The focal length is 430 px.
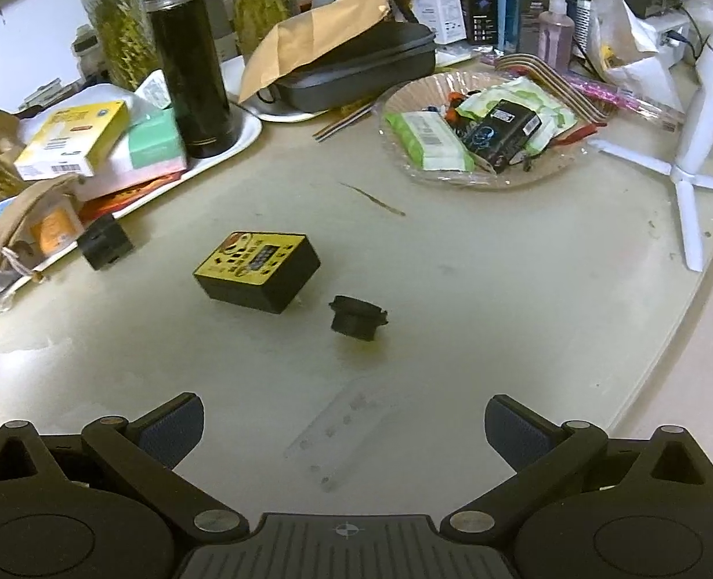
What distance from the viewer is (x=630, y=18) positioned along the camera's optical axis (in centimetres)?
39.7

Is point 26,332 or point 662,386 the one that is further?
point 26,332

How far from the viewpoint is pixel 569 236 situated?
13.75 inches

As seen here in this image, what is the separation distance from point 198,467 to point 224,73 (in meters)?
0.605

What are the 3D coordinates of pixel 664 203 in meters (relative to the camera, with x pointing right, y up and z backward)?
(0.327, 0.091, -0.370)

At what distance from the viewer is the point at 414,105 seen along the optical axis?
18.78 inches

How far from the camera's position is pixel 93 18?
394 mm

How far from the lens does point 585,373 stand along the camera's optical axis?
26.9 centimetres

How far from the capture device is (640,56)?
16.13 inches

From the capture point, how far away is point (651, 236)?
34.3 cm

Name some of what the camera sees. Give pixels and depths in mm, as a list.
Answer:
- tall black flask [189, 59]: 385 mm
- white tripod stand [700, 134]: 308 mm
- small black round cap [358, 318]: 277 mm
- black cylinder [105, 240]: 354 mm

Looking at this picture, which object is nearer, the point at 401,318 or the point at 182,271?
the point at 401,318

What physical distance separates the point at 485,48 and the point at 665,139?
31.9 cm

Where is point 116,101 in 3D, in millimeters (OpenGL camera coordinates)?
(-269, 214, -404)

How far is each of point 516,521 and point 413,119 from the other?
1.399 feet

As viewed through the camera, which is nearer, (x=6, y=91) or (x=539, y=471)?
(x=539, y=471)

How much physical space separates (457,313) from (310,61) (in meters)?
0.297

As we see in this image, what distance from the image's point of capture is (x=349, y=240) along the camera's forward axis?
368mm
